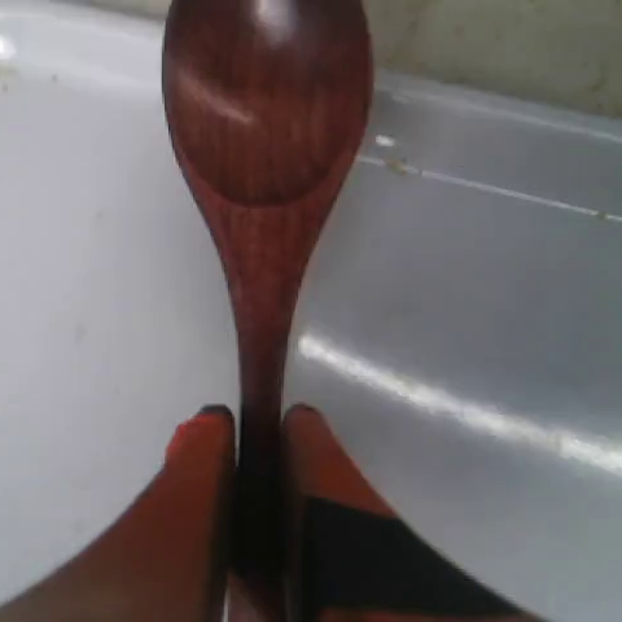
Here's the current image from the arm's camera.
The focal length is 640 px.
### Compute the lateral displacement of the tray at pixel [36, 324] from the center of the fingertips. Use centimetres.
Roughly 5.4 centimetres to the left for the tray at pixel [36, 324].

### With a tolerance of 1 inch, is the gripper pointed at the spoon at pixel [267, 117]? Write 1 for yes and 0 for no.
0

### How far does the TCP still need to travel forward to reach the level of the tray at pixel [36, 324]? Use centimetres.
I'd say 4.0 centimetres.

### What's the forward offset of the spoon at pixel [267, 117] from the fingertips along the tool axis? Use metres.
It's 0.006 metres.

